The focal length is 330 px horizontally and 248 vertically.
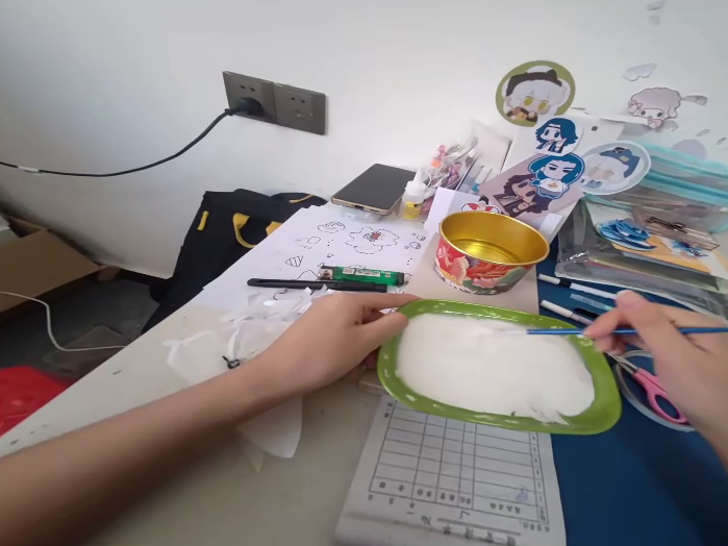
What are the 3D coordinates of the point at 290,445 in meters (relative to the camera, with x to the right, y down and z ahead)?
(-0.038, 0.127, 0.214)

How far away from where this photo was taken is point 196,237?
0.771 meters

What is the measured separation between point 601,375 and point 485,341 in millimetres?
91

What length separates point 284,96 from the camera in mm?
537

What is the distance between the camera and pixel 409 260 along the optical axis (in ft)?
1.274

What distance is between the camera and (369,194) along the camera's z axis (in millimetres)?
471

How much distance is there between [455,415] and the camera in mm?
215

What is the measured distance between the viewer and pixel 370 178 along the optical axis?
0.484 metres

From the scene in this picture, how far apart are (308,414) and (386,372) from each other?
0.066 metres

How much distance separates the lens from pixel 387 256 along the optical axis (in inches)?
15.41

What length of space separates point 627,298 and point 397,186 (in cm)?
39.0

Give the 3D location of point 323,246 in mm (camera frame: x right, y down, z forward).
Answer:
(-45, -42, 400)

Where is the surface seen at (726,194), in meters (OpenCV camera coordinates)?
(0.456, -0.128, 0.319)

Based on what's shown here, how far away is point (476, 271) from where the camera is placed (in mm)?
284

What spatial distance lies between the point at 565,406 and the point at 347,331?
168 mm

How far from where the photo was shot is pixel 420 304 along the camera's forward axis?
286mm

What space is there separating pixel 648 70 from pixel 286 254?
553mm

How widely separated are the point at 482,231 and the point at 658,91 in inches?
14.73
